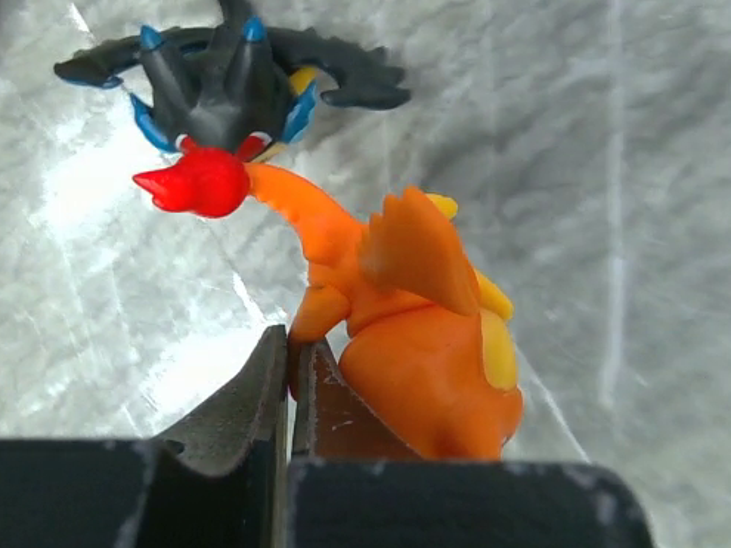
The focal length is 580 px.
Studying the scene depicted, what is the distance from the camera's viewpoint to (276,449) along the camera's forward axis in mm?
77

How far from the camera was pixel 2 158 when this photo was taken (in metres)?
0.188

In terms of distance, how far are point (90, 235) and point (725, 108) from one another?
216 mm

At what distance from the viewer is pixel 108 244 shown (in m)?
0.198

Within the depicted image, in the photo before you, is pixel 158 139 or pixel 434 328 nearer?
pixel 434 328

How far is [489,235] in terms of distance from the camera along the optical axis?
20.2 centimetres

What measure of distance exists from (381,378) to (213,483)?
7.1cm

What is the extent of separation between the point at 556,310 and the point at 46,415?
0.198 metres

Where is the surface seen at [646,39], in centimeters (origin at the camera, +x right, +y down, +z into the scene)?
(8.7, -7.3, 18.6)

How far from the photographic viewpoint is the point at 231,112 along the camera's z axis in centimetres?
13.2

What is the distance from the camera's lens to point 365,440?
0.080 meters

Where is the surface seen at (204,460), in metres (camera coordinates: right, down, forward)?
(-0.020, 0.023, 0.069)

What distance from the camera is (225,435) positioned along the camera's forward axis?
0.261 feet

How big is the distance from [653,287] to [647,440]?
0.205 ft

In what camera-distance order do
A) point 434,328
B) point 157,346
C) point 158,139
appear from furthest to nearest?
1. point 157,346
2. point 158,139
3. point 434,328

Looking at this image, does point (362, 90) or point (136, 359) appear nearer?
point (362, 90)

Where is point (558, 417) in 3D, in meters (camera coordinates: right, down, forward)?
(0.073, 0.054, 0.224)

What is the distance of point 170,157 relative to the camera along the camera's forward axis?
0.189m

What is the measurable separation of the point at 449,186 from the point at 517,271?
0.127ft

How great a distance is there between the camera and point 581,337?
21.5 cm

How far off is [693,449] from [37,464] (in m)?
0.251

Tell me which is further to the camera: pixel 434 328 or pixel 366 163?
pixel 366 163

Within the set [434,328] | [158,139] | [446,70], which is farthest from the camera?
[446,70]
